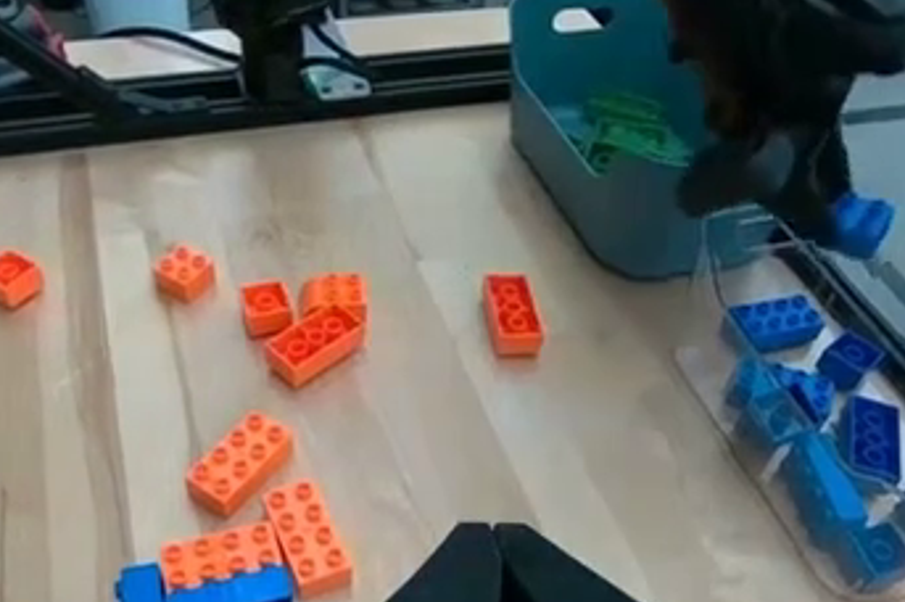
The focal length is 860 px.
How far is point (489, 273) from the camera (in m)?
0.634
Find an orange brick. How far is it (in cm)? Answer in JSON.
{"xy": [312, 347], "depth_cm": 57.5}
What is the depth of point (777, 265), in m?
0.697
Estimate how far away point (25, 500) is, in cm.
50.7
